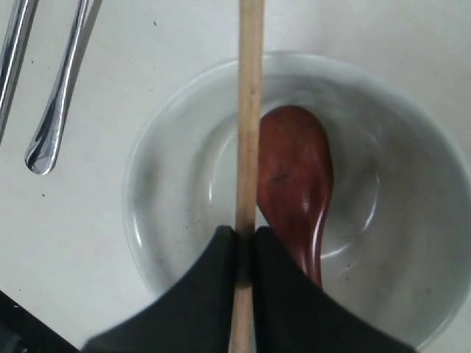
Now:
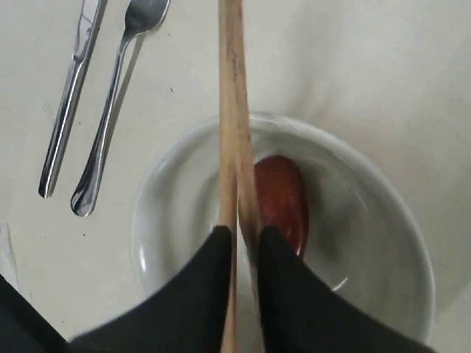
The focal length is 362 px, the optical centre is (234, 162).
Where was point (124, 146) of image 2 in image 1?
[93, 92]
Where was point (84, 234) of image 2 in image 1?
[43, 195]
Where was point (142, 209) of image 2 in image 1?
[136, 167]
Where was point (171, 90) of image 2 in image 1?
[155, 23]
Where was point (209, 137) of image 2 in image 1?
[223, 81]
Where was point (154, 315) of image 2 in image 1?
on the gripper
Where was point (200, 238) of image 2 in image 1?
[195, 198]
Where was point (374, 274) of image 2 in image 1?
[391, 231]
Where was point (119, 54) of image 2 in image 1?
out of view
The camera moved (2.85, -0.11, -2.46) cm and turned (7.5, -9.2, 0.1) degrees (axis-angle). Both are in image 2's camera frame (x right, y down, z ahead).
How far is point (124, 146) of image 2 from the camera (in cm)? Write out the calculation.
Match in image 1: (93, 92)
Lens distortion: small
Without the rotation = (93, 92) rotated by (-7.5, 9.2, -0.1) degrees = (158, 143)
Shift in x = 158 − 124 = 34 px
Pixels from centre = 158 − 234 = -76 px
Depth = (focal length × move right − pixels from centre × move ahead) ÷ shift = (362 × 2.85 − (-76) × (-2.46)) ÷ 34 = (1031.7 − 186.96) ÷ 34 = 844.74 ÷ 34 = 24.8 cm
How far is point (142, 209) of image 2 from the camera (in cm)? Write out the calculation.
Match in image 1: (136, 167)
Lens distortion: small
Without the rotation = (136, 167) rotated by (-7.5, 9.2, -0.1) degrees = (196, 214)
Shift in x = 196 − 142 = 54 px
Pixels from centre = 196 − 234 = -38 px
Depth = (focal length × move right − pixels from centre × move ahead) ÷ shift = (362 × 2.85 − (-38) × (-2.46)) ÷ 54 = (1031.7 − 93.48) ÷ 54 = 938.22 ÷ 54 = 17.4 cm
